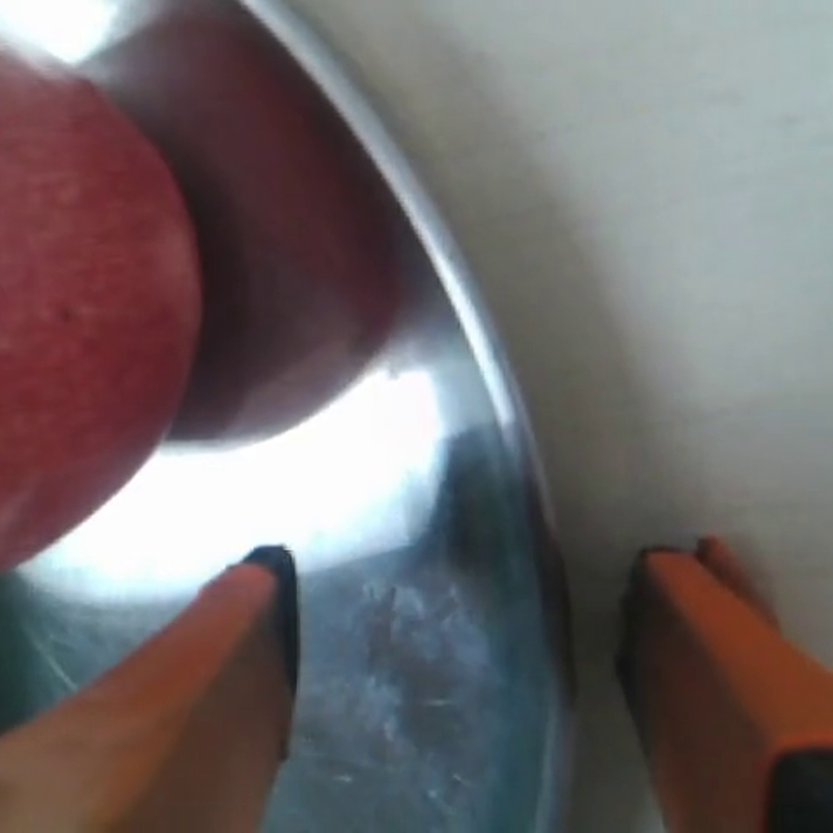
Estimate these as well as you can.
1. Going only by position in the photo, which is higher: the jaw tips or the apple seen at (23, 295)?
the apple seen at (23, 295)
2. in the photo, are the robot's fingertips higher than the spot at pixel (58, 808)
yes
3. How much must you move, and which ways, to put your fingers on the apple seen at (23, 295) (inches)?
left 2.0, up 1.8, back 0.2
